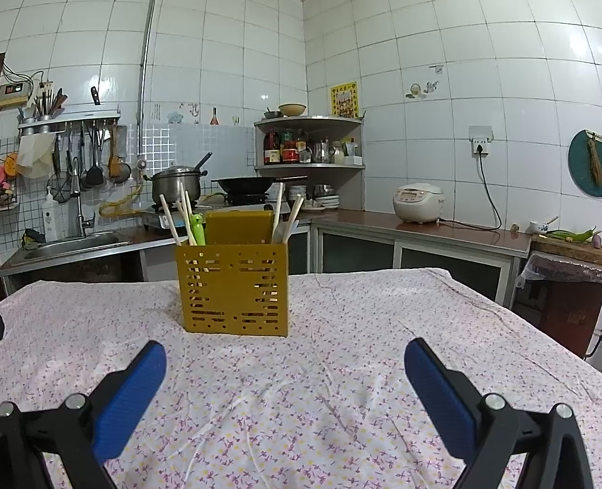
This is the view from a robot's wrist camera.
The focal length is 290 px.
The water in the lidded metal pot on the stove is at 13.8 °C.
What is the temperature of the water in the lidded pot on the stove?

The water in the pot is at 13.8 °C.

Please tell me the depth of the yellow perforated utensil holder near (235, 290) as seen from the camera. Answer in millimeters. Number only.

377

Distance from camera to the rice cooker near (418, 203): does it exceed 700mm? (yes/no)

yes

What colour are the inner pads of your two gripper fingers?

Dark blue

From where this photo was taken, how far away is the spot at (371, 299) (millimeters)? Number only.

505

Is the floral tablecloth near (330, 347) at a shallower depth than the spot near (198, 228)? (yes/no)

yes

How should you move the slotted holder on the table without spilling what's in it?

Grip it firmly by its sides and keep it upright as you lift it.

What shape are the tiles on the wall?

Rectangular

